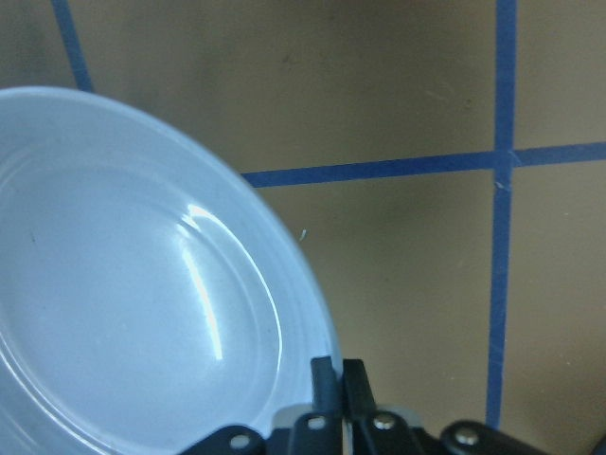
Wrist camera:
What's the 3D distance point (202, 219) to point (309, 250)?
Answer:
10.3 cm.
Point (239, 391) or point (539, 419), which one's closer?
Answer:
Point (239, 391).
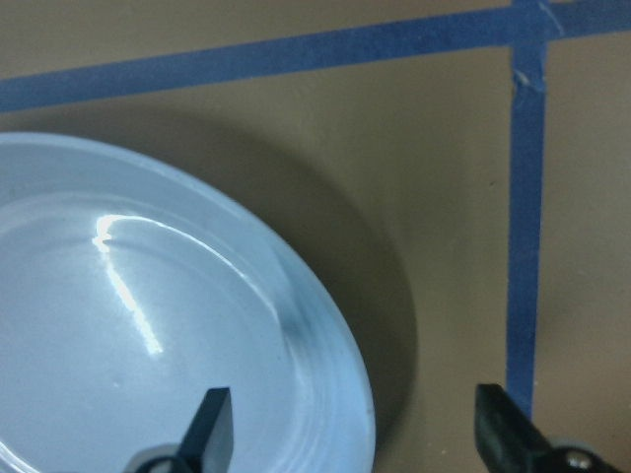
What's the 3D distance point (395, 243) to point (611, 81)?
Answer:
7.9 cm.
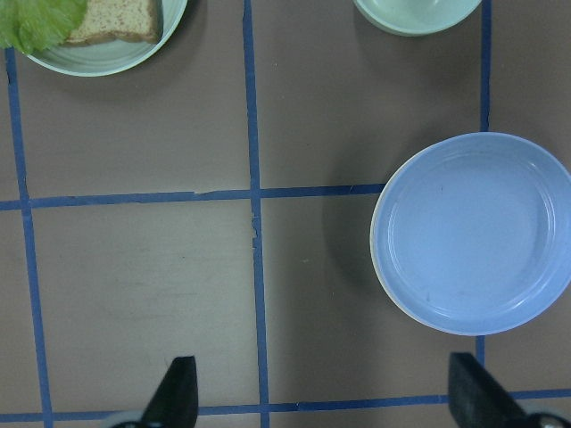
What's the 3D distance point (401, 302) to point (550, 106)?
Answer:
26.0 cm.
